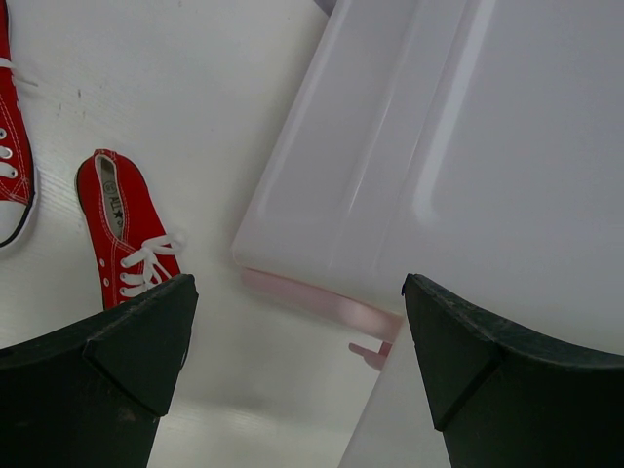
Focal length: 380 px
In this picture, how far from the camera is point column 96, row 239 (cm)? Format: JSON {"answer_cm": 36.2}
From the viewpoint of this shot, is point column 424, row 431 under 8 cm away? Format: JSON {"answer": false}
Please tell me whether point column 465, row 294 or point column 429, row 341 is farther from the camera. Format: JSON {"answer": "point column 465, row 294"}
which is nearer, point column 411, row 125 or point column 106, row 109
Format: JSON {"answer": "point column 411, row 125"}
Give me the depth of point column 289, row 236. In cm, please. Format: JSON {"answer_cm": 31.3}
Say how far point column 96, row 239 is from point column 411, row 125. In cm, please. Format: JSON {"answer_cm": 30.5}
I'd like to know the distance between point column 106, row 109 and point column 424, row 431. In cm, please. Format: JSON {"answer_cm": 41.4}
